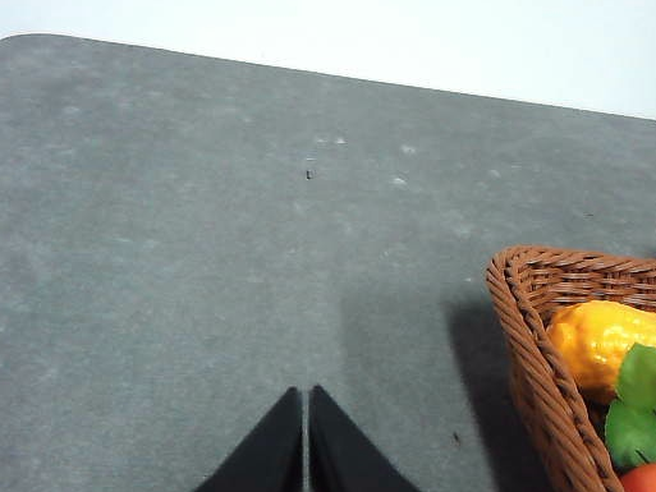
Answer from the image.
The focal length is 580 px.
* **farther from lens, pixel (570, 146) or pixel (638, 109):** pixel (638, 109)
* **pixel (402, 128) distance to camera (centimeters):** 61.4
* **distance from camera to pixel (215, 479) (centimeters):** 8.6
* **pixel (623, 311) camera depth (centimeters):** 27.1
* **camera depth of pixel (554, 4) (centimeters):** 69.5
